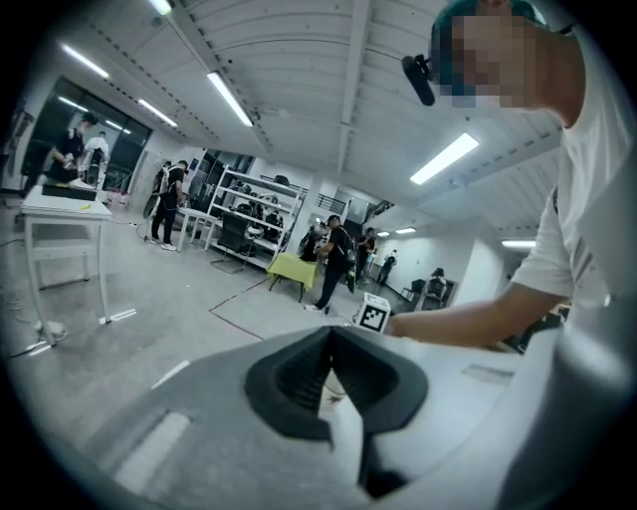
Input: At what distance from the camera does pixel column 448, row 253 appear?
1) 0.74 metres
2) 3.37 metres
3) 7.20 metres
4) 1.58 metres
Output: 2) 3.37 metres
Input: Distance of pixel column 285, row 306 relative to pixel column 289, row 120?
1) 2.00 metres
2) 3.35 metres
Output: 2) 3.35 metres
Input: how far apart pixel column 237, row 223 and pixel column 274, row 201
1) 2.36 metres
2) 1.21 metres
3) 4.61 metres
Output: 2) 1.21 metres
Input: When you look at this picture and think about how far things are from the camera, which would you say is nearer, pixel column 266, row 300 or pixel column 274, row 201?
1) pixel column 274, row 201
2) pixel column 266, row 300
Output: 2) pixel column 266, row 300
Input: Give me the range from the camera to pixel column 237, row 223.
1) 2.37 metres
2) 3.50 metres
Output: 1) 2.37 metres
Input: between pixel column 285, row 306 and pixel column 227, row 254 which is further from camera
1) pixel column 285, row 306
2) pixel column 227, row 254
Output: 2) pixel column 227, row 254
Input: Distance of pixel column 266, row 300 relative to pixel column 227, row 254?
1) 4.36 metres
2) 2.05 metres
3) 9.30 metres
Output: 2) 2.05 metres
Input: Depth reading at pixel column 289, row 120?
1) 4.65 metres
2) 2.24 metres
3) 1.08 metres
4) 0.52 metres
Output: 2) 2.24 metres
